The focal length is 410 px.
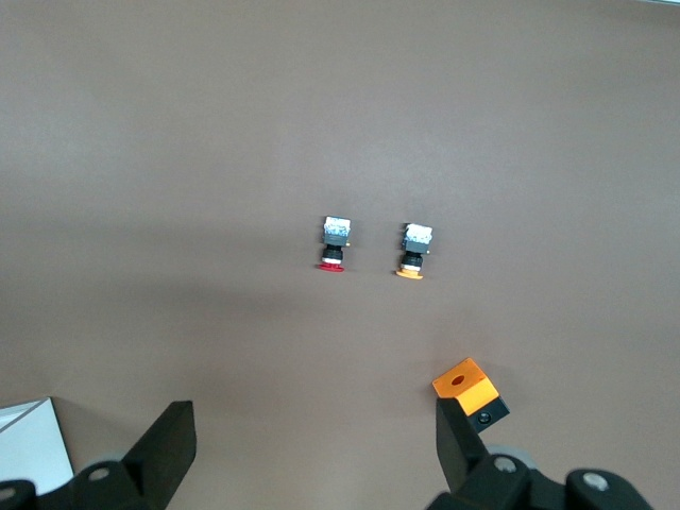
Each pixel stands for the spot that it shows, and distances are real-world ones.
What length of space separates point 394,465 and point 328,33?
661mm

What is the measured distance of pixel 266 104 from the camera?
1.888 ft

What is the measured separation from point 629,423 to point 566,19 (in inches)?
24.64

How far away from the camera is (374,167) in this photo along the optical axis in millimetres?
591

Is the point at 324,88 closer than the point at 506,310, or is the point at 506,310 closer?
the point at 324,88

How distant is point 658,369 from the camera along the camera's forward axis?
2.118ft

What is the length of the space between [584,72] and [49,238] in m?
0.808

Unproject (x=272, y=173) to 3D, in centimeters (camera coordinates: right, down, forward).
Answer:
(-10.0, -11.9, 58.9)

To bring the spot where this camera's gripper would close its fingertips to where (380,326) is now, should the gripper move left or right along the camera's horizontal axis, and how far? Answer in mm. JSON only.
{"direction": "right", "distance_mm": 69}

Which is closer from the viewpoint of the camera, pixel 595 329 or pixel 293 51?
pixel 293 51

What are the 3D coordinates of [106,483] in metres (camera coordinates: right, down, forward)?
(-0.057, 0.055, 0.099)

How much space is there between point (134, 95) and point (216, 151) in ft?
0.443

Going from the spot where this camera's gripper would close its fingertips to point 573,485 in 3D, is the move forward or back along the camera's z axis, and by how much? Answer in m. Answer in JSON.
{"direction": "back", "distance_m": 0.068}

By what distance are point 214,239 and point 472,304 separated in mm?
397

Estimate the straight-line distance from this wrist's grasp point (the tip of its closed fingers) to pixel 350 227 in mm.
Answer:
449

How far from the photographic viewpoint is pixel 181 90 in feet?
1.869

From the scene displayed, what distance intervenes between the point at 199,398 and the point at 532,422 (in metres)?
0.529

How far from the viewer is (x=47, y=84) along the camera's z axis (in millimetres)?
563

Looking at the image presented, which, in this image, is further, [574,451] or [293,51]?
[574,451]

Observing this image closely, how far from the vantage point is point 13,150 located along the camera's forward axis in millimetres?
574

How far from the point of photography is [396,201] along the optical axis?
0.599m

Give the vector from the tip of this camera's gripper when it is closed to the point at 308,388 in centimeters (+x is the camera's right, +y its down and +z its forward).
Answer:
(-4.2, 14.4, 47.2)

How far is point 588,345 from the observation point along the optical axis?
63.8 cm

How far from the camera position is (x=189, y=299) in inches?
24.06

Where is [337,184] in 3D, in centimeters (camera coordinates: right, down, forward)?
(-0.8, -10.4, 59.3)
